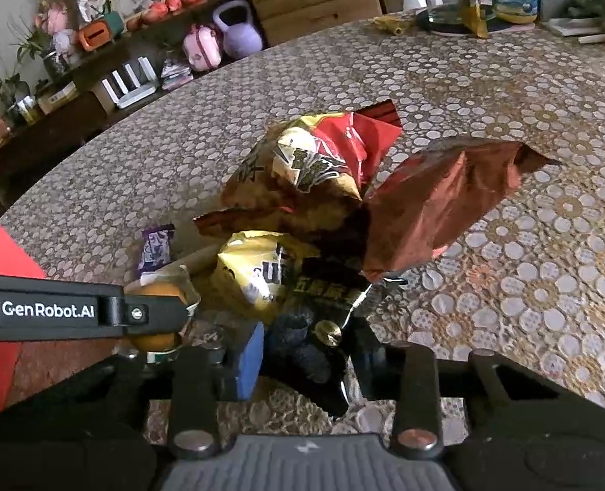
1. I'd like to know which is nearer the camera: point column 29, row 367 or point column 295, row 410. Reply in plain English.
Point column 295, row 410 is in front.
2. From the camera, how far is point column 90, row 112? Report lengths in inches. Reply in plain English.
About 62.5 inches.
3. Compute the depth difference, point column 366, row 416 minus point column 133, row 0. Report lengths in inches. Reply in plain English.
Just about -51.8 inches.
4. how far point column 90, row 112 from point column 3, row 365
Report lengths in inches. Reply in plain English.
Estimated: 68.8 inches.
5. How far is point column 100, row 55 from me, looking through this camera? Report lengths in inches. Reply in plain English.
Its depth is about 55.7 inches.
